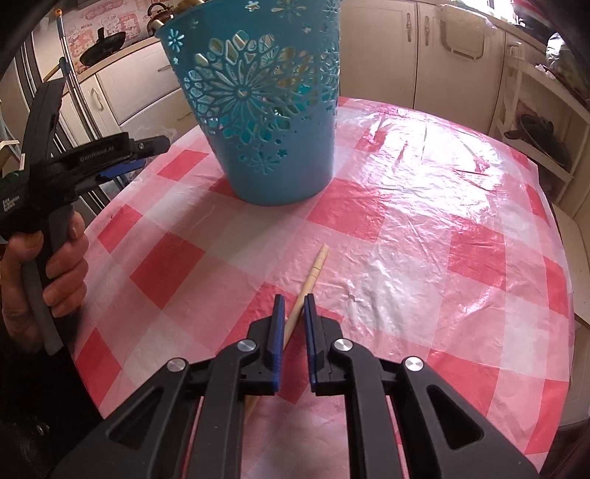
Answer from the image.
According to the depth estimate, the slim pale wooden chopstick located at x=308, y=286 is 0.135m from the camera.
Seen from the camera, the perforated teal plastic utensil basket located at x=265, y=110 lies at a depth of 0.112m.
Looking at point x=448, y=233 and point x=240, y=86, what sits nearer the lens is point x=240, y=86.
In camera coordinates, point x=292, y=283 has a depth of 0.139m.
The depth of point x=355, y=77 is 0.850m.
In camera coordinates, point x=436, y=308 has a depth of 0.114m.
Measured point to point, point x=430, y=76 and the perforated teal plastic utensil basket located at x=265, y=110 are 1.049m apart.
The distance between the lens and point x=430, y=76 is 0.642m.
